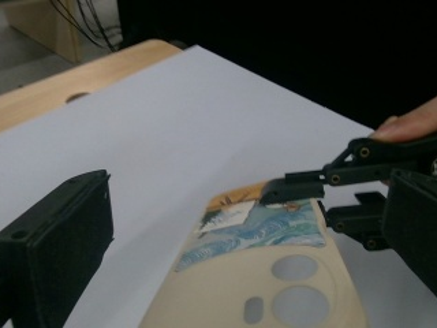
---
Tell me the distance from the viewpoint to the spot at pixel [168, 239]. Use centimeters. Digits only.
28.3
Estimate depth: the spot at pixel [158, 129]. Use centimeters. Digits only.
39.0
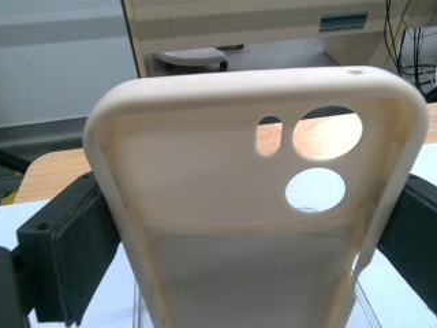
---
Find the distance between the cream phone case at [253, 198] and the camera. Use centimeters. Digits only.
8.2
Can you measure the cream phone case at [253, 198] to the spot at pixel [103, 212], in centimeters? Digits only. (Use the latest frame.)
4.1
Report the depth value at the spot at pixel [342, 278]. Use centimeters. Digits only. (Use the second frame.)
9.7
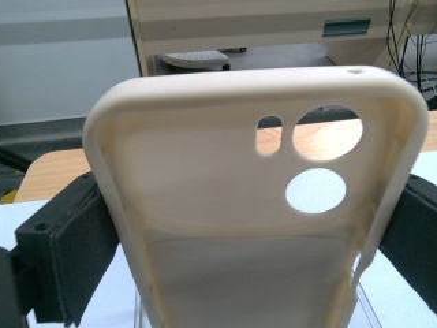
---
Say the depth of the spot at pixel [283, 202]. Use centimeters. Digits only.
8.6
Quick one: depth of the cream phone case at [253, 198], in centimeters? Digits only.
8.5
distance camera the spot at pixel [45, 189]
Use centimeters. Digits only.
30.3
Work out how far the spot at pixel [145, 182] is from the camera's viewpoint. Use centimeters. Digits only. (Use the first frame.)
32.7
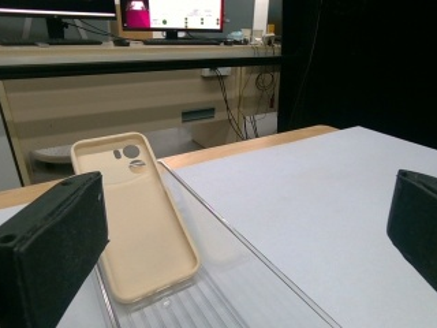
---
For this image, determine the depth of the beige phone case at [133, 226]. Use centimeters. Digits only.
28.1
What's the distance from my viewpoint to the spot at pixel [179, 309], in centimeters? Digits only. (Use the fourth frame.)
24.1
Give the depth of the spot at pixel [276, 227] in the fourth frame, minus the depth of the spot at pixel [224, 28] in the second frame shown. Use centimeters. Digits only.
-89.4
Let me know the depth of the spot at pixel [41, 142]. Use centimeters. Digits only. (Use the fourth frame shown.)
132.5
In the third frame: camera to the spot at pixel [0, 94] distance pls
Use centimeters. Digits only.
120.5
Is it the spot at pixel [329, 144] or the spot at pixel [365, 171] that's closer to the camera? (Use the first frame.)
spot at pixel [365, 171]
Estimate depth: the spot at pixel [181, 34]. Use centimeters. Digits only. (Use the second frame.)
122.9
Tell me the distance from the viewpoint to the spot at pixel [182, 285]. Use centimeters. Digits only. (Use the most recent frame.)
26.5
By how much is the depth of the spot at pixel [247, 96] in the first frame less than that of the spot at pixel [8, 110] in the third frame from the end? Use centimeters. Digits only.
77.0
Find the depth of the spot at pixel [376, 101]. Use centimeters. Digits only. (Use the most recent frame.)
138.5
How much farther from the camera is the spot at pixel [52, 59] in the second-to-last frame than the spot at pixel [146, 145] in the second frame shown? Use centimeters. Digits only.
107.9
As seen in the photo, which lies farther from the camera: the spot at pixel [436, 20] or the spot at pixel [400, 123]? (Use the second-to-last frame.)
spot at pixel [436, 20]
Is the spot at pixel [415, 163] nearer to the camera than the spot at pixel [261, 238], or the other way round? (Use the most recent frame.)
spot at pixel [261, 238]
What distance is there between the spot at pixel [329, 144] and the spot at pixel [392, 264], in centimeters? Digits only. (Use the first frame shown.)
18.2
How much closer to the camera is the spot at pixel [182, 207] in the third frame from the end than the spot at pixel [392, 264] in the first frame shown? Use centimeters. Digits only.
22.2
